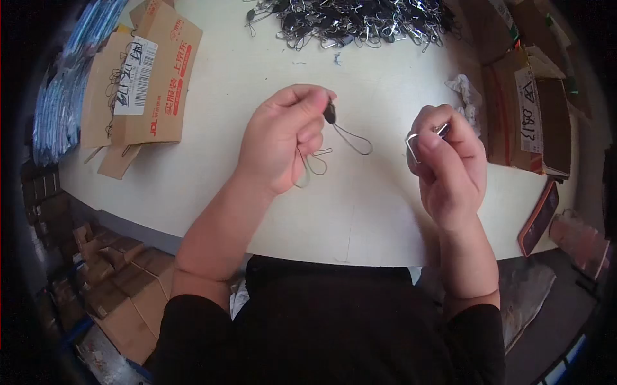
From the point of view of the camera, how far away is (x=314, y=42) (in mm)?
204

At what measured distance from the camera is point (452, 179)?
0.104 meters

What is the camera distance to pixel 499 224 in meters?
0.220

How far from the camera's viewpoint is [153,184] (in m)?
0.269

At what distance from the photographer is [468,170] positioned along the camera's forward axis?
10.7 centimetres

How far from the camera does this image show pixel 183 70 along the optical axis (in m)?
0.205

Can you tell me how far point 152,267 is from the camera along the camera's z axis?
1217 mm

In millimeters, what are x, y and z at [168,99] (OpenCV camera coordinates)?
(-210, -134, 198)

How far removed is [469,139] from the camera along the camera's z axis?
0.339 ft

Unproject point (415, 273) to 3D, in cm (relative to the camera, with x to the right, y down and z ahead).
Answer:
(24.1, 19.3, 41.2)

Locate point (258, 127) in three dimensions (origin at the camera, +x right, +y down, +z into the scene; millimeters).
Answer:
(-51, -58, 160)

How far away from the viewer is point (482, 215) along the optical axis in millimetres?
220
